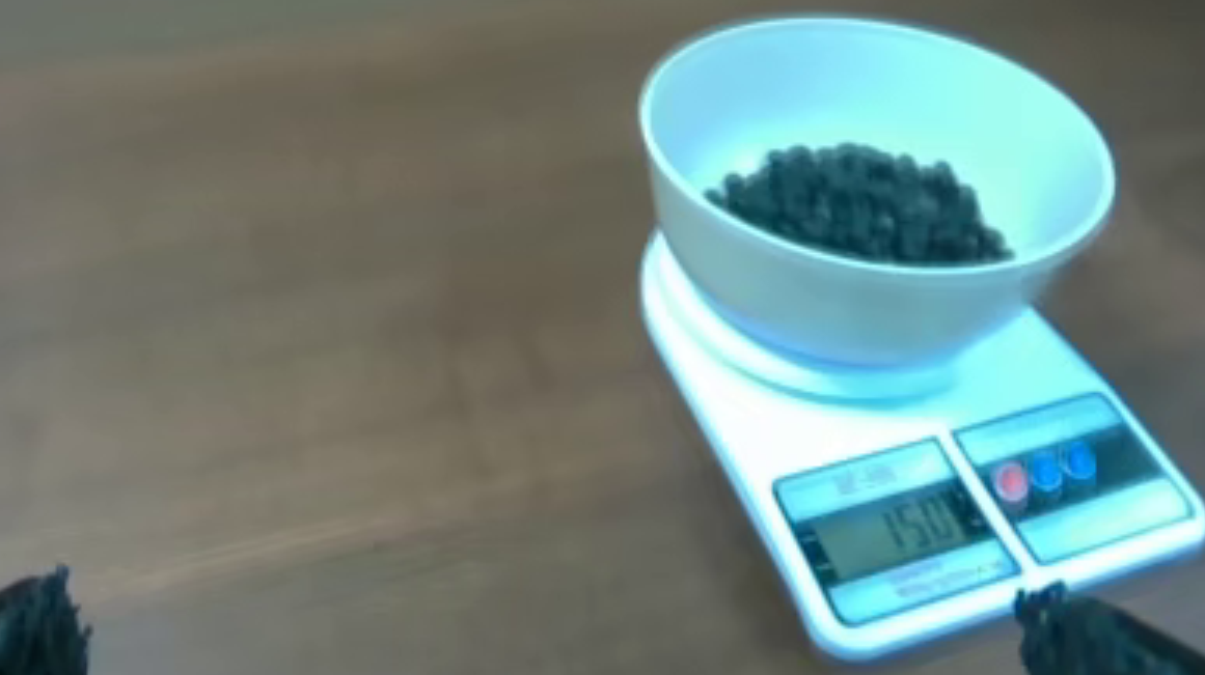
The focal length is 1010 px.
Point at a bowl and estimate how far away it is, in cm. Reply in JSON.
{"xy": [811, 79], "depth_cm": 43.6}
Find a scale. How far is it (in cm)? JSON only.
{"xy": [963, 483], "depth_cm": 35.0}
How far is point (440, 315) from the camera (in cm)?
43.3
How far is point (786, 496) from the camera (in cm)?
34.3
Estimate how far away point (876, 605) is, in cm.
31.8
